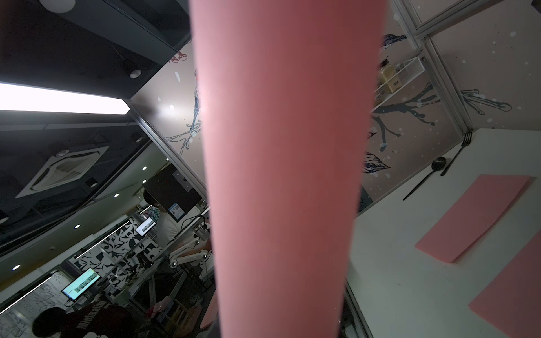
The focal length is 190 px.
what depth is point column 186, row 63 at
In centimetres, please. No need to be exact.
75 cm.

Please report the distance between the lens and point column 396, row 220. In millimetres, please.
656 mm.

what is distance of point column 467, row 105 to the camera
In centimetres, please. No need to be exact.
74 cm.

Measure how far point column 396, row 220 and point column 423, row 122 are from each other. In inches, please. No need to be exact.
17 in.

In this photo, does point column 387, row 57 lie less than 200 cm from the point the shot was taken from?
Yes.

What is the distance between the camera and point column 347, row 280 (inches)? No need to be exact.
24 in.

